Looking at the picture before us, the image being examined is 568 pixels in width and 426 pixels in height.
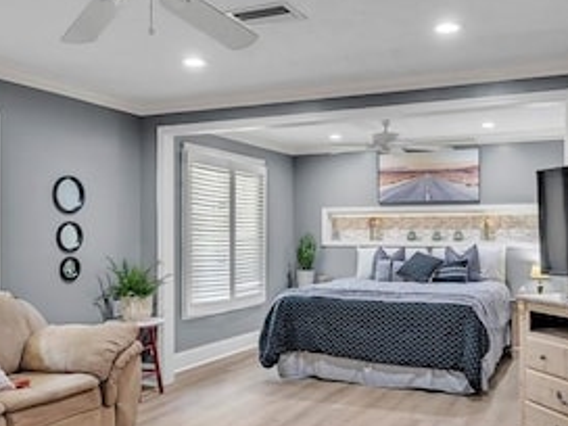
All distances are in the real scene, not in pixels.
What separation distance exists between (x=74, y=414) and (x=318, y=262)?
5.20 metres

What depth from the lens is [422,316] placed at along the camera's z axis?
16.3 feet

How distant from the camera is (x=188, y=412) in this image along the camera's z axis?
4.58 m

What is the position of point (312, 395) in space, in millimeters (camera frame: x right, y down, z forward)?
(237, 1473, 4935)

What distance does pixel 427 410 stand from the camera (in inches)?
174

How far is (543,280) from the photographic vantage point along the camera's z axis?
5713 mm

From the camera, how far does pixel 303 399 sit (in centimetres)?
481

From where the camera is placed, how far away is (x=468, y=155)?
24.3ft

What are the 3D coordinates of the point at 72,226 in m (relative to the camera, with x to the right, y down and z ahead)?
(-1.63, 0.12, 5.00)

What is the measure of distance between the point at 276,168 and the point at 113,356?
15.6 ft

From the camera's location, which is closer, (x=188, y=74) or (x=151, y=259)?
(x=188, y=74)

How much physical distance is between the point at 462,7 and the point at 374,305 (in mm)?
2725

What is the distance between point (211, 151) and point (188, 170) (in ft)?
1.42

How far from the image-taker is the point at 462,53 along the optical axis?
156 inches

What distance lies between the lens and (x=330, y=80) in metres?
4.69

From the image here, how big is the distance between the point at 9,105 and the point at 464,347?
3.79 meters

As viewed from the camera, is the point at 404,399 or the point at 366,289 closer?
the point at 404,399

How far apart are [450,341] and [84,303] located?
293 centimetres

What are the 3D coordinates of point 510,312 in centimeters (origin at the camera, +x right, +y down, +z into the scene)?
(238, 104, 631)

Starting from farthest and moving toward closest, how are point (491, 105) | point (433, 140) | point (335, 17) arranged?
point (433, 140) > point (491, 105) > point (335, 17)

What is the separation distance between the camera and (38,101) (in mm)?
4795

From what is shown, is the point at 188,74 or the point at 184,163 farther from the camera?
the point at 184,163

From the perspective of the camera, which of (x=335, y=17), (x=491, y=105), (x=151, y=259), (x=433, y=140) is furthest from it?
(x=433, y=140)
